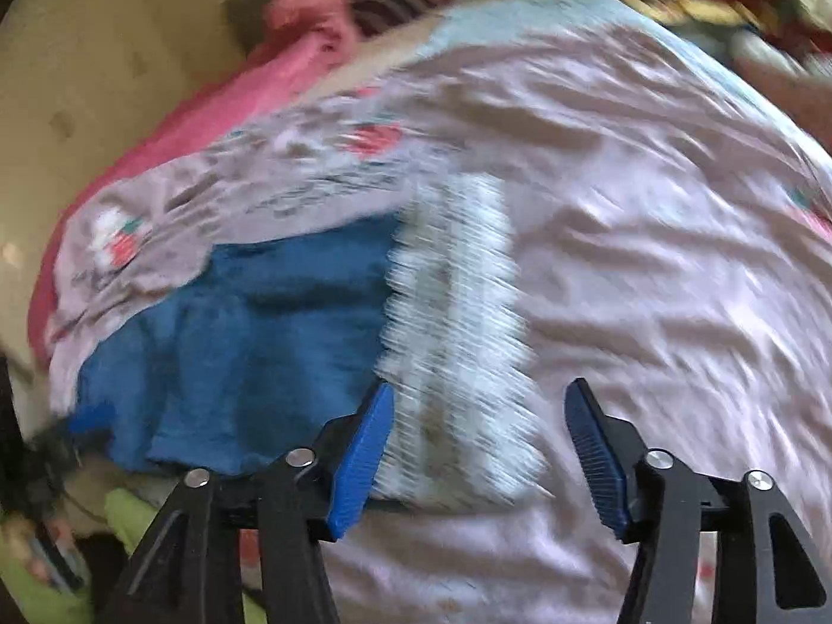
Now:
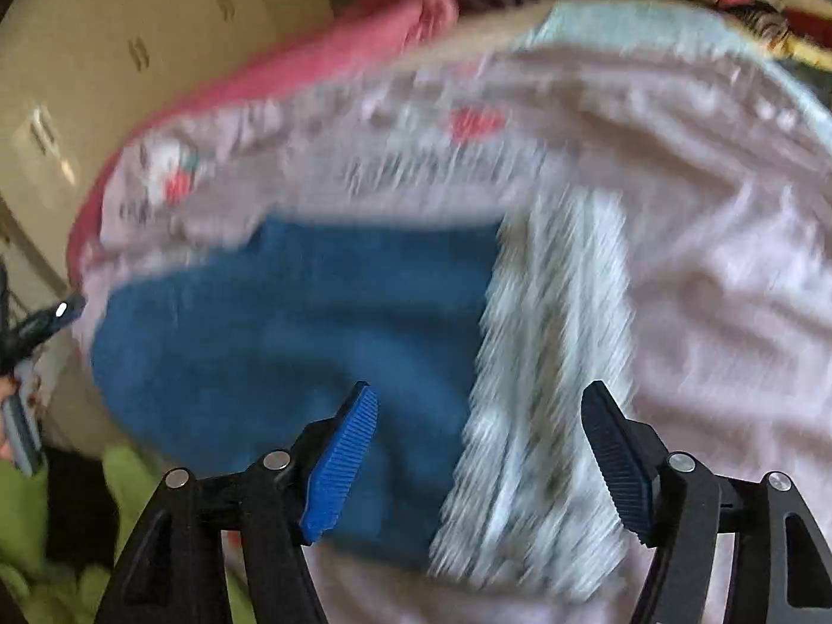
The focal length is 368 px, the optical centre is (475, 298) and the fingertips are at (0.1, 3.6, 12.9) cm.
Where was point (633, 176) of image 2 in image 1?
[515, 151]
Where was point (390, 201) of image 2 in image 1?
[310, 217]
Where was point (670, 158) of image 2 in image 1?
[549, 128]
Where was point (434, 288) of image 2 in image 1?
[352, 281]
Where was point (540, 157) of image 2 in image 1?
[432, 152]
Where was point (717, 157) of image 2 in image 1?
[595, 118]
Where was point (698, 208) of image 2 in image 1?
[575, 165]
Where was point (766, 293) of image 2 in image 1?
[642, 220]
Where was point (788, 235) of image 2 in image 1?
[665, 170]
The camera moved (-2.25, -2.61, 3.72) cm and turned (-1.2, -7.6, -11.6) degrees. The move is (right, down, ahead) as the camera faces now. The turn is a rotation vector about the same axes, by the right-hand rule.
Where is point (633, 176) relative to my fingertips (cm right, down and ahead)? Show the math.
Same point in image 1: (515, 151)
Lens distortion: too large to triangulate
Depth by eye ~ 25.3 cm
Right of the camera ~ 12.1 cm
Down from the camera ~ -9.4 cm
From the fingertips = (right, down, depth) - fingertips = (12.1, -9.4, 25.3) - (0.1, 3.6, 12.9) = (12.0, -13.0, 12.4) cm
Between the fingers? no
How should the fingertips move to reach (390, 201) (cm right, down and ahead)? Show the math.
Same point in image 1: (310, 217)
Lens distortion: too large to triangulate
Depth by eye ~ 30.1 cm
Right of the camera ~ -7.3 cm
Down from the camera ~ -8.4 cm
From the fingertips = (right, down, depth) - fingertips = (-7.3, -8.4, 30.1) - (0.1, 3.6, 12.9) = (-7.4, -12.0, 17.2) cm
Between the fingers? no
